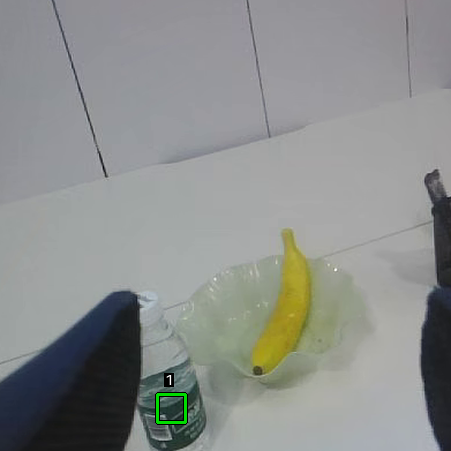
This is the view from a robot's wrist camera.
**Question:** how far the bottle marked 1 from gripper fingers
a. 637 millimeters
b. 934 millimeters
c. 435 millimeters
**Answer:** c. 435 millimeters

